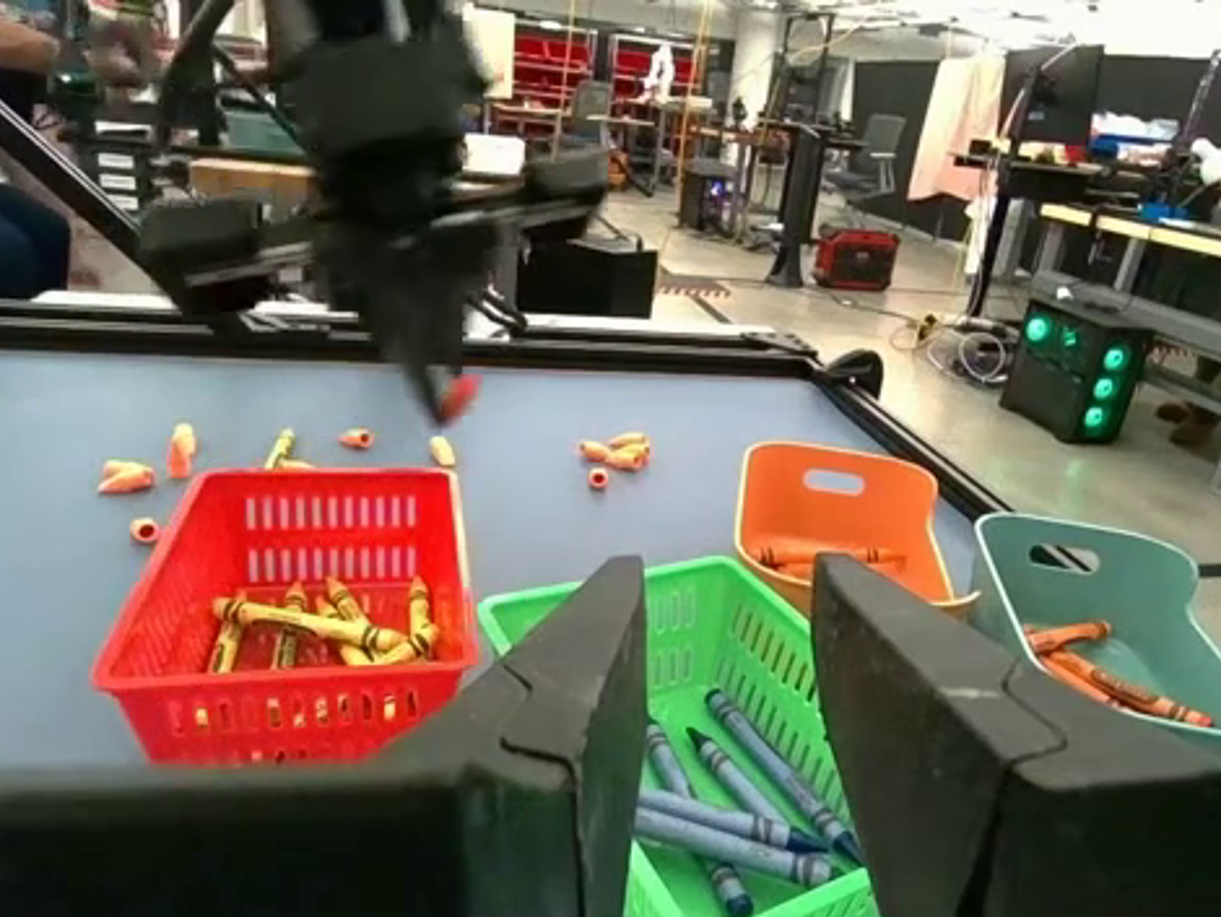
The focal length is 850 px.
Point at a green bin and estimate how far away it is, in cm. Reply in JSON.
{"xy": [728, 632], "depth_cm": 34.7}
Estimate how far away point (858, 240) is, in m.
5.221
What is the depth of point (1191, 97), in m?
4.266
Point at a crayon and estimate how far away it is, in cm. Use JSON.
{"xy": [720, 705], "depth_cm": 33.7}
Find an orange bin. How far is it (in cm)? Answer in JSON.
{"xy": [824, 497], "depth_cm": 47.8}
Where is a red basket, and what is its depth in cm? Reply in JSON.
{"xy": [271, 528], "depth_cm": 38.2}
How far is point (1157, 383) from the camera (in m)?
3.632
